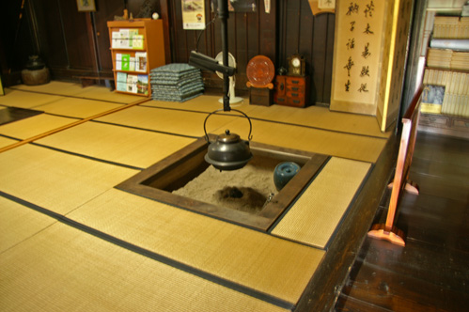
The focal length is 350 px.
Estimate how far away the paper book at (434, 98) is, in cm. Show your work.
Endpoints: (434, 84), (430, 113)
True span: about 32.4 cm
Span in the image = sqrt((434 - 430)^2 + (113 - 84)^2) = 29 px
Distance from the camera = focal length * true span / span in the image = 350 * 32.4 / 29 = 391.0 cm
